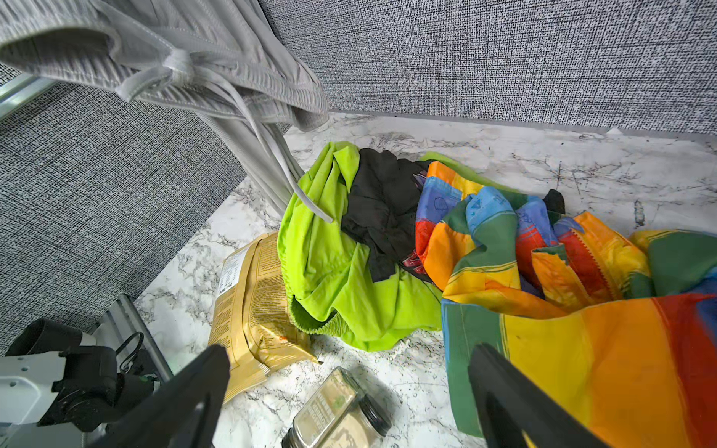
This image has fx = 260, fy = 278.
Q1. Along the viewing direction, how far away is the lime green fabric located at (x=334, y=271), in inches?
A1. 10.4

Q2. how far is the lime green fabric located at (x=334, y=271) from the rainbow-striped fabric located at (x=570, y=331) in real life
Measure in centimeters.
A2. 19.0

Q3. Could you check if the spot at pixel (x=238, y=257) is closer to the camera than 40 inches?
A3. Yes

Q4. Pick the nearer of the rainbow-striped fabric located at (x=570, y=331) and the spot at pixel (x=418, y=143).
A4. rainbow-striped fabric located at (x=570, y=331)

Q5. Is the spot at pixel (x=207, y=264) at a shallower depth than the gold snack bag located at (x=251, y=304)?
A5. No

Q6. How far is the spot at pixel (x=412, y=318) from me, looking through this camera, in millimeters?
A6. 279

